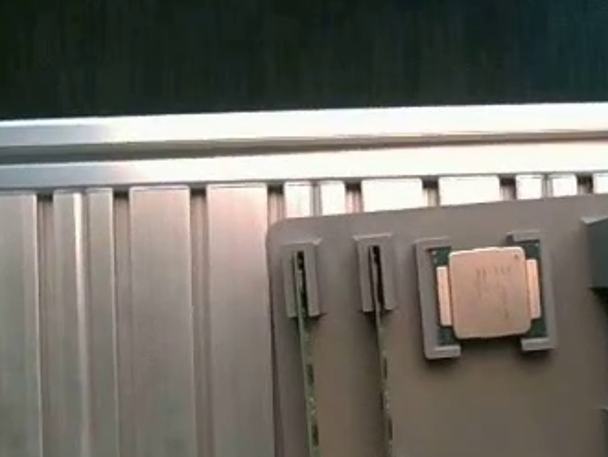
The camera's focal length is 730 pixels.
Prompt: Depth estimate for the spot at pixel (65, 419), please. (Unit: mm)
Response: 375 millimetres

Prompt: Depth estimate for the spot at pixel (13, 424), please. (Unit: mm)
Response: 376 millimetres

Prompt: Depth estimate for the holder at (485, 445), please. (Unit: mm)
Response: 350 millimetres

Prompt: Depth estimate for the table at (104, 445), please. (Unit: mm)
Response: 372 millimetres

